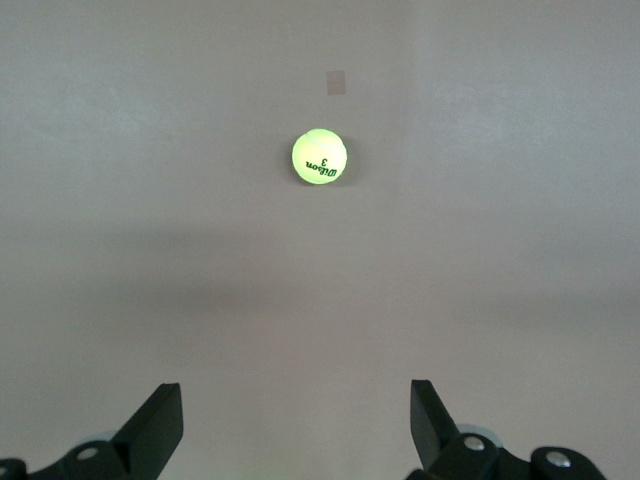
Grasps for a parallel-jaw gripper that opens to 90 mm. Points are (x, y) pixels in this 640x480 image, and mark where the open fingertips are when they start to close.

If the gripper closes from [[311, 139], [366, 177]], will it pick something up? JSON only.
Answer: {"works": false, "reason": "finger_hits_object"}

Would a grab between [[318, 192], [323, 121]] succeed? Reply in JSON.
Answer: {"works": true}

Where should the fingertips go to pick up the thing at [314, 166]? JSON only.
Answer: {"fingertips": [[291, 178], [347, 135]]}

